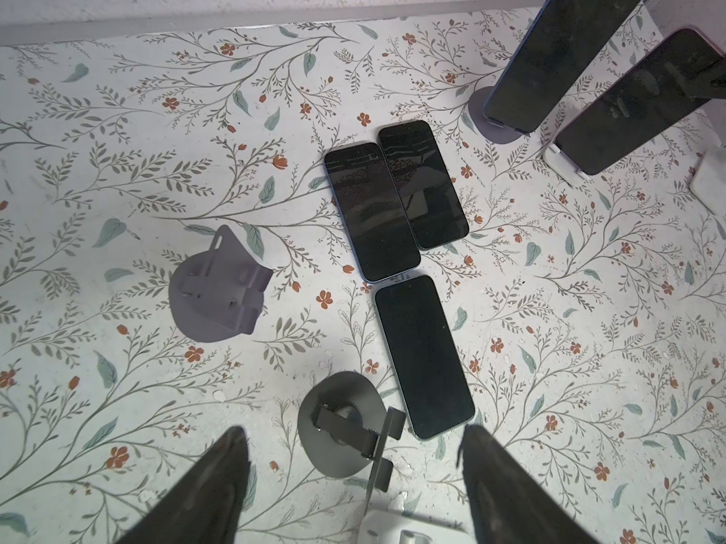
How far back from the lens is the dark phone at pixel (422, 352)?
Roughly 31.2cm.

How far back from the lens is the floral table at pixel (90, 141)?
Roughly 29.5cm.

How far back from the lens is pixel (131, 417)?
Roughly 25.5cm.

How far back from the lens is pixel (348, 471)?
Roughly 28.1cm.

